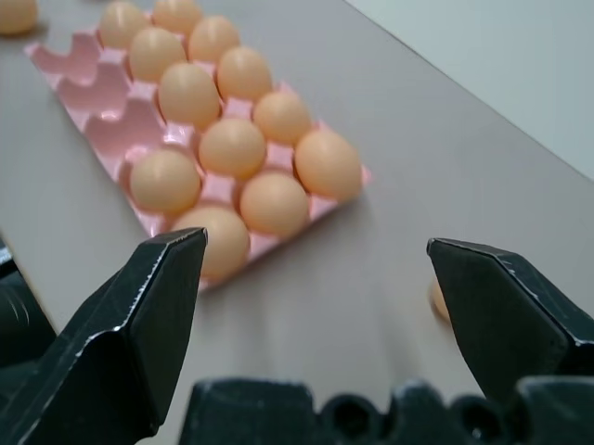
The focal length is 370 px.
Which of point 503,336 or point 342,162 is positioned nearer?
point 503,336

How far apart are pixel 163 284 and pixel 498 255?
0.219 feet

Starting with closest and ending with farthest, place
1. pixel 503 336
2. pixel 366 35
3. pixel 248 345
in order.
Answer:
pixel 503 336 → pixel 248 345 → pixel 366 35

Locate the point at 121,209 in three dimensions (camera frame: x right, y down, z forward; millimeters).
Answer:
(-114, -8, 243)

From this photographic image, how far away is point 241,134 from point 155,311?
0.172 m

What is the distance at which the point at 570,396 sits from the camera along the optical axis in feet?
0.164

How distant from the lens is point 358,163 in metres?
0.230

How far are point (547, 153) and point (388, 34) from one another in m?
0.195

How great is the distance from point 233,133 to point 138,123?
0.072 metres

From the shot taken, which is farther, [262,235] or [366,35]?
[366,35]

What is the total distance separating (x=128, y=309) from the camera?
59 millimetres

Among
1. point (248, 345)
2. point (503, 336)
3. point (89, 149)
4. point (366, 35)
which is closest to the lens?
point (503, 336)

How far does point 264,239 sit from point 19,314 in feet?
1.243

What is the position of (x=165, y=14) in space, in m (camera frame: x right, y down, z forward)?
(-0.102, -0.166, 0.290)

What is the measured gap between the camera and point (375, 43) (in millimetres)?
373

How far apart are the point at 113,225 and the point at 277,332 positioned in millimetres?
127

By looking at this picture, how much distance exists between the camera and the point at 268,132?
239 millimetres

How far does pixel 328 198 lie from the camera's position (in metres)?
0.226

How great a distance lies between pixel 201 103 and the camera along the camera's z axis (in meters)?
0.239

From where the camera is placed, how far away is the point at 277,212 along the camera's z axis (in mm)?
204

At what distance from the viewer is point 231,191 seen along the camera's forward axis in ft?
0.708

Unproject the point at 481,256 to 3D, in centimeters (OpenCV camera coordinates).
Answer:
(4.1, 0.8, 7.9)
